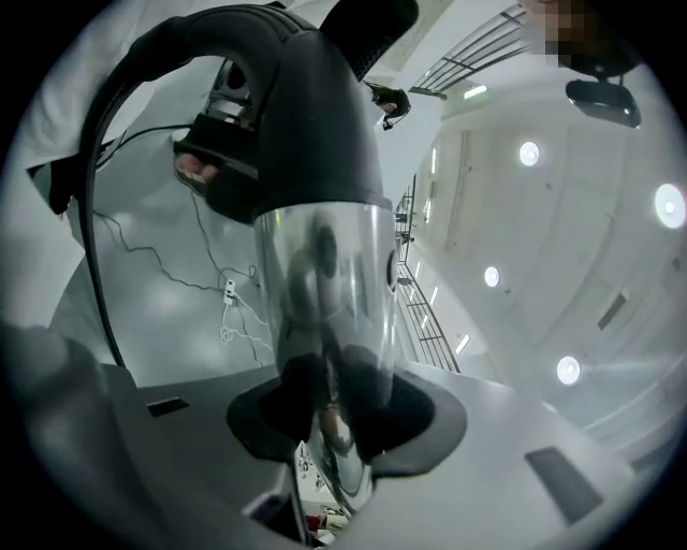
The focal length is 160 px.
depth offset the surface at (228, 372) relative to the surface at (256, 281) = -0.74 meters
